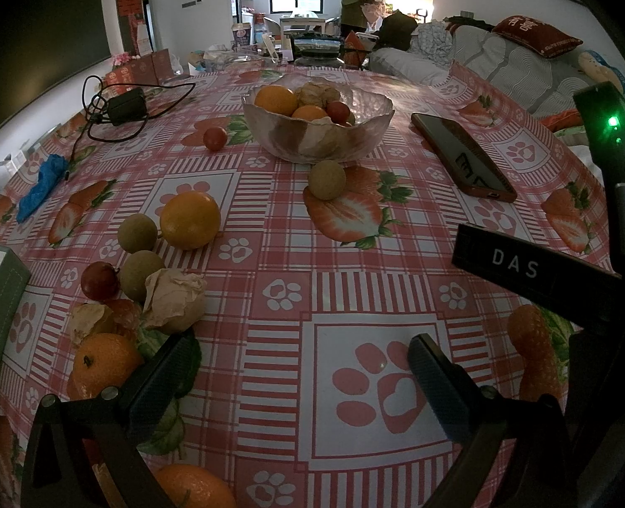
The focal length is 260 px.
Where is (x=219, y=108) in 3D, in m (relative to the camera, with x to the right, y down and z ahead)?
(-0.119, -0.192, 0.282)

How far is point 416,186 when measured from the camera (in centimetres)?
18.7

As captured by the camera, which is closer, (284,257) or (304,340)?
(304,340)

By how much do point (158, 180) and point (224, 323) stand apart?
0.148 metres

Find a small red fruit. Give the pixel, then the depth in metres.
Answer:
[215, 138], 0.200 metres

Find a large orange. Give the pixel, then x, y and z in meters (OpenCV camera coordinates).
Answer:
(190, 219), at (-0.062, -0.018, 0.121)

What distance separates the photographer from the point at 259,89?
0.189 metres

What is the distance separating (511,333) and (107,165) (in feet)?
1.261

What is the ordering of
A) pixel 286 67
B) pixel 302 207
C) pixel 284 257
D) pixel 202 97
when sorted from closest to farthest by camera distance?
pixel 284 257 < pixel 302 207 < pixel 202 97 < pixel 286 67

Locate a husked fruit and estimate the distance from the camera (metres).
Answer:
(175, 301), 0.097 metres

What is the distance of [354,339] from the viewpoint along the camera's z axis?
11.2 cm

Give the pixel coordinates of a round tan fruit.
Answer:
(327, 180)

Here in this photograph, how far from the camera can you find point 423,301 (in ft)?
0.413

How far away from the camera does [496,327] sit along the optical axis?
0.116 m

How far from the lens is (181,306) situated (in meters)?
0.096

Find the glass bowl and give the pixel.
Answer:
(364,121)

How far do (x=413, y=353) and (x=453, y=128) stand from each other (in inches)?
11.28

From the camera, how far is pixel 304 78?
0.216m

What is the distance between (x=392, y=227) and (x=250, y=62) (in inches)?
30.97

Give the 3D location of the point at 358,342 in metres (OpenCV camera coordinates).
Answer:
(0.021, 0.040, 0.111)

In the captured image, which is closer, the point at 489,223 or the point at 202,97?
the point at 489,223

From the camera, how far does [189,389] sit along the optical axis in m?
0.092
